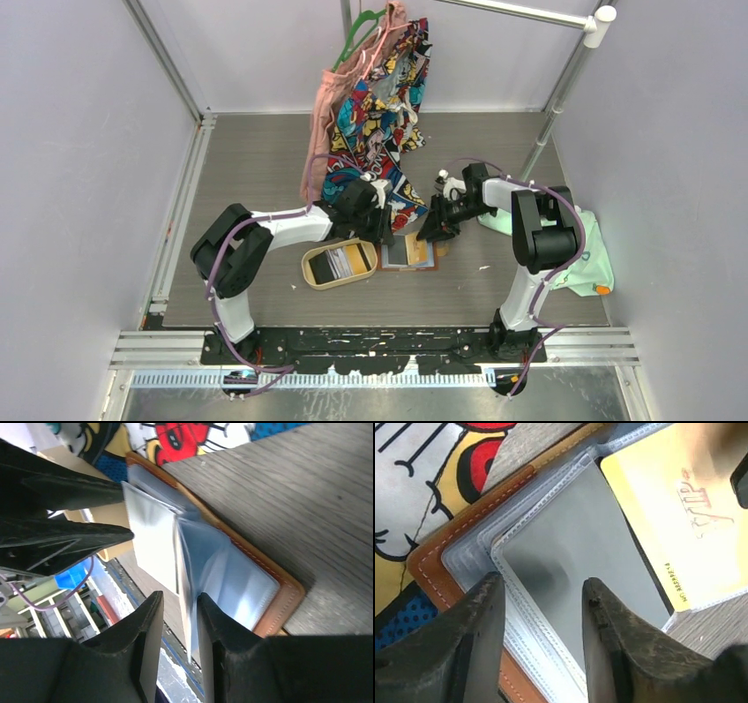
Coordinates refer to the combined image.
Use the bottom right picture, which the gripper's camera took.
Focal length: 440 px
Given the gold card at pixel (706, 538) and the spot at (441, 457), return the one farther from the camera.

I'd go with the gold card at pixel (706, 538).

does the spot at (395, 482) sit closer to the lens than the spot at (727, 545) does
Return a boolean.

True

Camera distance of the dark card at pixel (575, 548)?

I'd estimate 16.1 centimetres.

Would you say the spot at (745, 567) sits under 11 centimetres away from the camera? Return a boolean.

False

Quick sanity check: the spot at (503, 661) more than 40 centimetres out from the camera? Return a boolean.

False

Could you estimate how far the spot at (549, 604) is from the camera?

Approximately 16.0 centimetres.

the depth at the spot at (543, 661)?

The depth is 16.7 centimetres.

